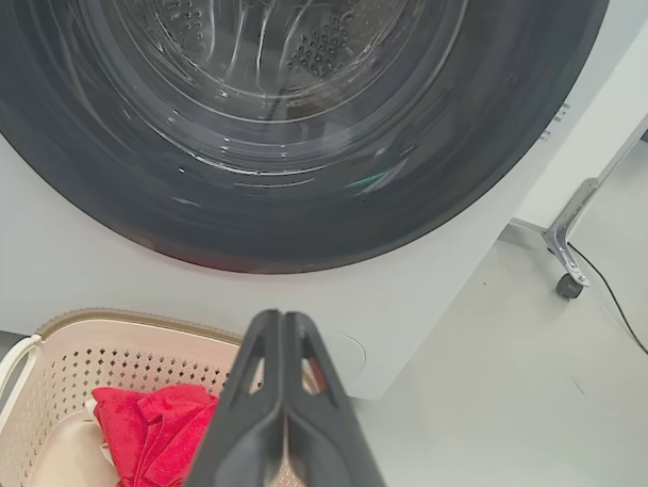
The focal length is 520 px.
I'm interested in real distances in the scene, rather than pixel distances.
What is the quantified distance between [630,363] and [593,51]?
1.032 metres

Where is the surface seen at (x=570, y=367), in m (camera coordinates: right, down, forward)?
(0.484, 0.245, 1.048)

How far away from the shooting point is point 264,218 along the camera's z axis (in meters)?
0.413

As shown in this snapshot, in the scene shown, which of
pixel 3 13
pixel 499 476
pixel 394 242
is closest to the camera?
pixel 3 13

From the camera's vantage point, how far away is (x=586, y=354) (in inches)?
43.87

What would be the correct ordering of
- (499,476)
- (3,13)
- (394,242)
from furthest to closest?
(499,476) > (394,242) > (3,13)

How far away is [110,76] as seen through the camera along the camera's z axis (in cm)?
35.8

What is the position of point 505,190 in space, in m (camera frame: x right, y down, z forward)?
(0.149, -0.043, 0.442)

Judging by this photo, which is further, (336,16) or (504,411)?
(504,411)

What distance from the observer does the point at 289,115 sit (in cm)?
40.8

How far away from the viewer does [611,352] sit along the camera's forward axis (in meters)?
1.177

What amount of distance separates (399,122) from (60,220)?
0.296m

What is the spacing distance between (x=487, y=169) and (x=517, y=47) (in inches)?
3.33

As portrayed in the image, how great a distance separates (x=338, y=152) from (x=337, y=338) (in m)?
0.217

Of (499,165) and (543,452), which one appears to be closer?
(499,165)

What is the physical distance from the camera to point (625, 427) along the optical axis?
0.986m

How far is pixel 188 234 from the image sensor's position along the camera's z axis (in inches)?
16.31

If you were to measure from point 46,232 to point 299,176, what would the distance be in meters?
0.232

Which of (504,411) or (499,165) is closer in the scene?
(499,165)

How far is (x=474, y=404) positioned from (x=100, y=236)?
0.611m

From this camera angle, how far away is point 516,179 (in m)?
0.435

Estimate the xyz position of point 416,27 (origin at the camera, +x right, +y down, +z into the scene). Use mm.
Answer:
(66, -154, 385)

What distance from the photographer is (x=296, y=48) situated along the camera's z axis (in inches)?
15.68
